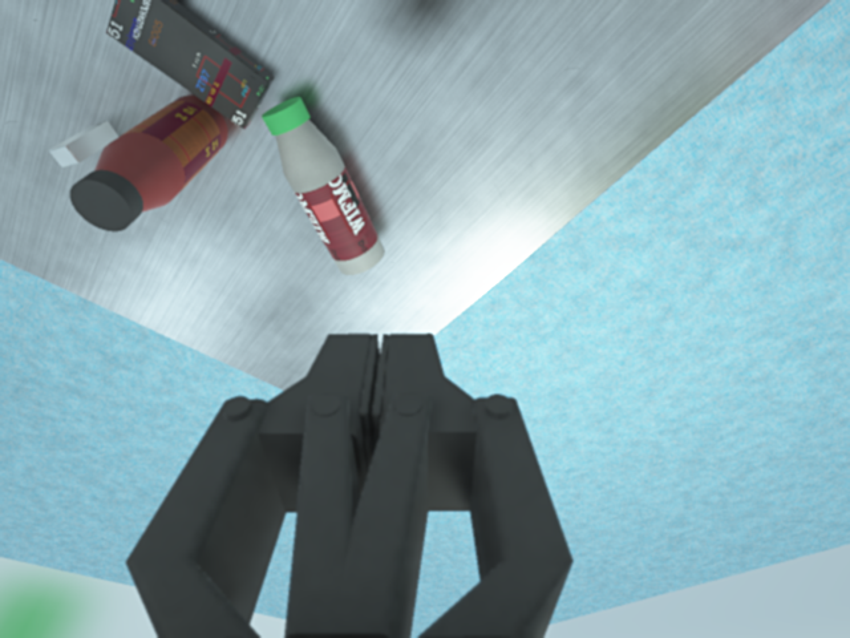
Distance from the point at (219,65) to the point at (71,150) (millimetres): 116
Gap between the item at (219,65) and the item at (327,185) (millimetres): 7
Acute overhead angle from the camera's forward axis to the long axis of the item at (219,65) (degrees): 51
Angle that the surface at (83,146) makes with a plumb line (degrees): 0
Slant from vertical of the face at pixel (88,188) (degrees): 89
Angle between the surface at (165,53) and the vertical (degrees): 90
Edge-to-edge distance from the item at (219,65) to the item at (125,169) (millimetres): 5
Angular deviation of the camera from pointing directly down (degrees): 41
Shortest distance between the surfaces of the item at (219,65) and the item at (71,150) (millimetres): 66
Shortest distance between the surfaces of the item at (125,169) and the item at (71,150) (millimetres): 44
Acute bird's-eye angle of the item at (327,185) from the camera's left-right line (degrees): 71
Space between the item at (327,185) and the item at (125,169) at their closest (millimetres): 38
